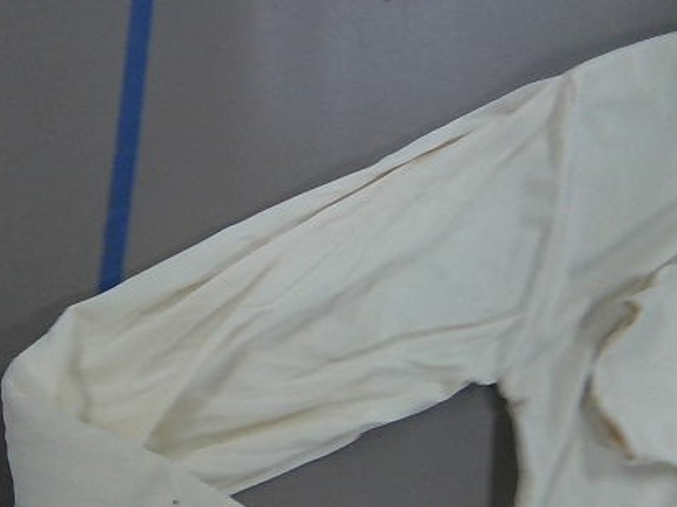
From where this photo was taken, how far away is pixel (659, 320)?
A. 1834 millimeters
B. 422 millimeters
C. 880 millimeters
B. 422 millimeters
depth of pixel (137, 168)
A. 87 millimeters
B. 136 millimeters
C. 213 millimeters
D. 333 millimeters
D. 333 millimeters
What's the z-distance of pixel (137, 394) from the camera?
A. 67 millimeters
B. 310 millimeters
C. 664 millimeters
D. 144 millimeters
B. 310 millimeters
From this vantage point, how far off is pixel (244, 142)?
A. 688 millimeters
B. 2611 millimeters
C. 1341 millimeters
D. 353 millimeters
D. 353 millimeters
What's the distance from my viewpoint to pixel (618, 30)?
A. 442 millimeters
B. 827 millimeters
A. 442 millimeters
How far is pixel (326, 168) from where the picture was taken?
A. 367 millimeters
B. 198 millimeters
A. 367 millimeters
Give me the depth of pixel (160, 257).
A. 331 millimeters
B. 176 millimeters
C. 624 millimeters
A. 331 millimeters
